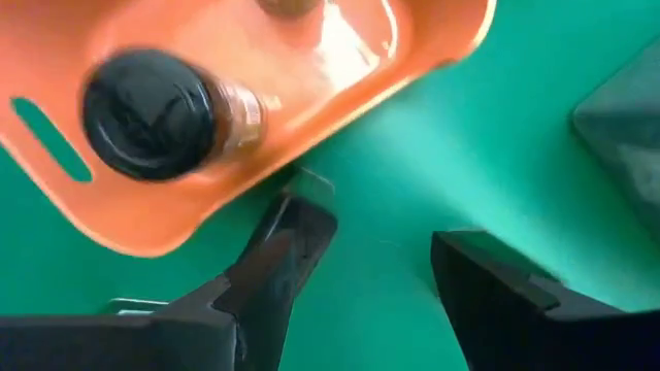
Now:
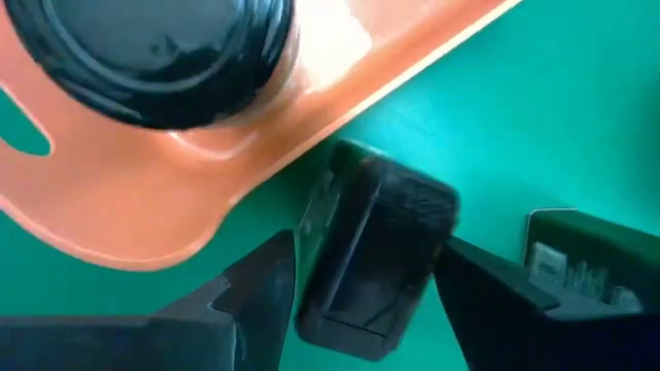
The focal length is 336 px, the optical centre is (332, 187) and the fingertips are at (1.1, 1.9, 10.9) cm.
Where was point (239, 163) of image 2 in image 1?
[219, 189]
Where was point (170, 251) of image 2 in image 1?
[159, 246]
